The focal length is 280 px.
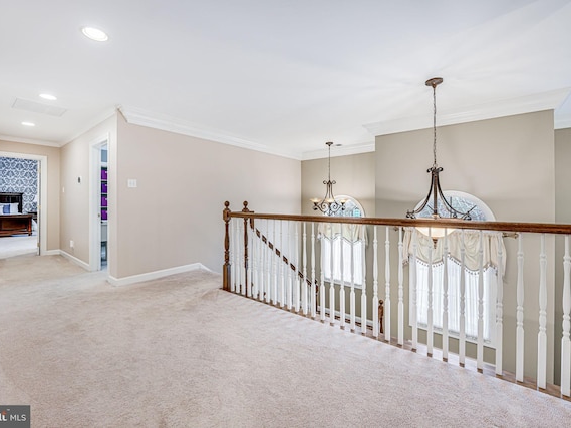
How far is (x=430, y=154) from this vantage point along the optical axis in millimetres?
4082

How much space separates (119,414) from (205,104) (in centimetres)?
318

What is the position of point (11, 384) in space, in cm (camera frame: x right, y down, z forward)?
(-157, 97, 157)

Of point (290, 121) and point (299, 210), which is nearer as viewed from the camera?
point (290, 121)

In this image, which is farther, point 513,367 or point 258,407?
point 513,367

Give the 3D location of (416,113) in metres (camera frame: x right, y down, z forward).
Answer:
(1.82, -1.40, 3.90)

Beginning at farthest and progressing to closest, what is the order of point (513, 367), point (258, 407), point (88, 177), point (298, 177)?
point (298, 177) → point (88, 177) → point (513, 367) → point (258, 407)

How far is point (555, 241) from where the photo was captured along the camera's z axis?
11.3 feet

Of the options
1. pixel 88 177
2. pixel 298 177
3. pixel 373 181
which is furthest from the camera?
pixel 298 177

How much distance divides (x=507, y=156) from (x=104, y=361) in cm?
464

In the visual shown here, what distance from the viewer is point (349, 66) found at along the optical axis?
2574 mm

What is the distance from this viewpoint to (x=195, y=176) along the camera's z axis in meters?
4.43

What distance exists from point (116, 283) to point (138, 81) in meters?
2.42

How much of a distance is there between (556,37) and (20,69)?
455 cm

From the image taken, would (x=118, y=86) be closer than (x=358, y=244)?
Yes

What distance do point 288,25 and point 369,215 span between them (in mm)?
4461

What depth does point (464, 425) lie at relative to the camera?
1314 mm

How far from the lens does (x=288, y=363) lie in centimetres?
182

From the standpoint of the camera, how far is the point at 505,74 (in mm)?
2749

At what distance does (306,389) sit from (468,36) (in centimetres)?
270

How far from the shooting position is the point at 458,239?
3807mm

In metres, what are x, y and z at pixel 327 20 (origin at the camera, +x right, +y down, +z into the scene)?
(0.29, -1.34, 1.93)

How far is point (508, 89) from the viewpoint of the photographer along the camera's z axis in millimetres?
3102
